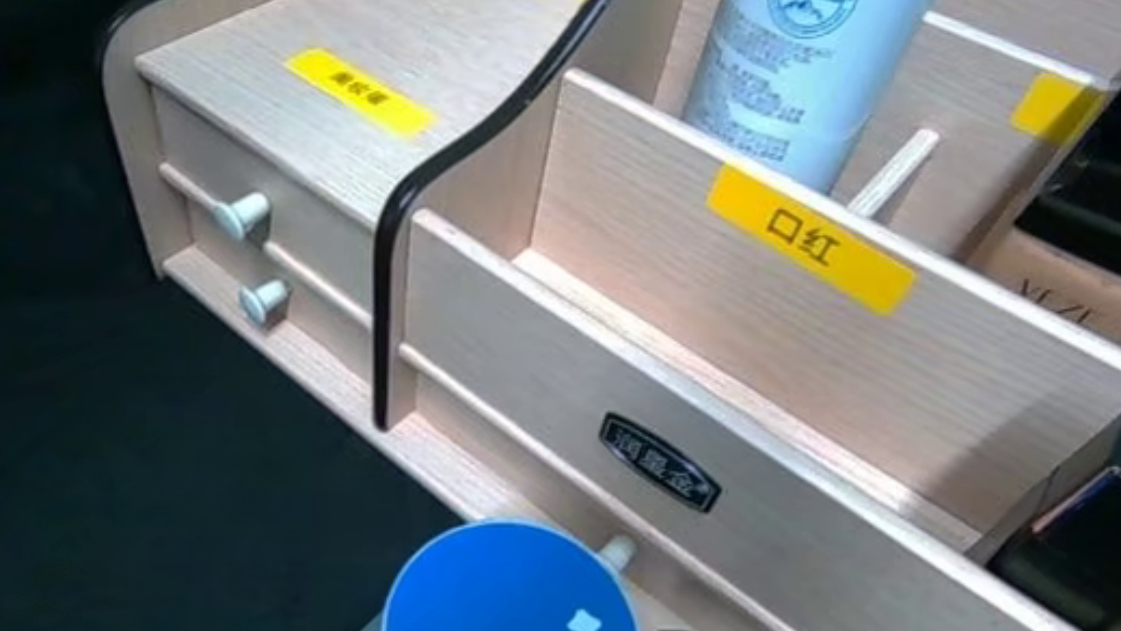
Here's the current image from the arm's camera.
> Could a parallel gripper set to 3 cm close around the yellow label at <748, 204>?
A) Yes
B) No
A)
